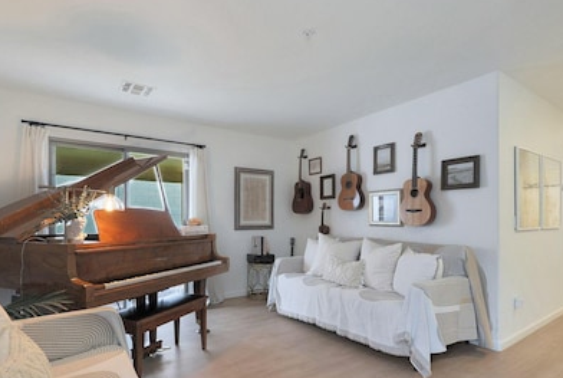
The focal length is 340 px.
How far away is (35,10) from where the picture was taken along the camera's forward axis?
2.22 metres

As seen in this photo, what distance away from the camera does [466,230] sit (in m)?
3.03

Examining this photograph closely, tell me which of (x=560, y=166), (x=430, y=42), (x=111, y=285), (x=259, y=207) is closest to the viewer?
(x=111, y=285)

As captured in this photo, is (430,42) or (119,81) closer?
(430,42)

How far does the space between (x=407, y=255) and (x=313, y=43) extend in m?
1.90

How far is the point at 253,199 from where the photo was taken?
4958 millimetres

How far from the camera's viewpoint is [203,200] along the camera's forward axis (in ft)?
14.6

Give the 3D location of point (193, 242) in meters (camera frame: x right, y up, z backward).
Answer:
(-0.74, -0.48, -2.90)

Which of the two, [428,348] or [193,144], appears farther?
[193,144]

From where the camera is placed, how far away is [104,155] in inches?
160

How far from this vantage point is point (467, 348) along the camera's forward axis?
2748 millimetres

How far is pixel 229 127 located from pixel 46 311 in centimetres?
320

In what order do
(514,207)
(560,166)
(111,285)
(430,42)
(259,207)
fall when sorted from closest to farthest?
1. (111,285)
2. (430,42)
3. (514,207)
4. (560,166)
5. (259,207)

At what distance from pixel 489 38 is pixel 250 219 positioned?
3.48m

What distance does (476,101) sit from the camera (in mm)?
3026

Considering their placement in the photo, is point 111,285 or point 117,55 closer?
point 111,285

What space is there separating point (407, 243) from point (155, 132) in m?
3.20

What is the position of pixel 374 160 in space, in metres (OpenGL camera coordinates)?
(1.12, 0.31, -4.02)

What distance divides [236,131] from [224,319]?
2565 millimetres

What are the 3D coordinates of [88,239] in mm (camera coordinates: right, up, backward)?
(-1602, -444, -2877)

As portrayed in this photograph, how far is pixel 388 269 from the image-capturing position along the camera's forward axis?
3045mm

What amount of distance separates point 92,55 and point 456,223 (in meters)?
3.40

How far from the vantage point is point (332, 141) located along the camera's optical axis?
15.4 feet
